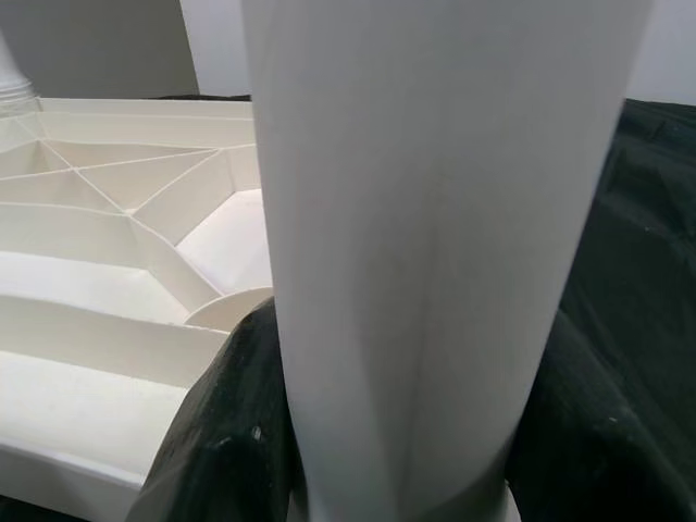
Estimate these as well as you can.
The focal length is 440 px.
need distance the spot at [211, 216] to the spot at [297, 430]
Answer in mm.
211 millimeters.
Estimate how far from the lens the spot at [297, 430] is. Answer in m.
0.063 meters.
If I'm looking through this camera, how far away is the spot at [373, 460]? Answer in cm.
5.9 centimeters.
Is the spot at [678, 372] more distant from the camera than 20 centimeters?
No.
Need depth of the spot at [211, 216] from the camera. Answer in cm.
25.5 centimeters.
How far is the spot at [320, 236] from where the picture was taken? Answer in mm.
53 millimeters.
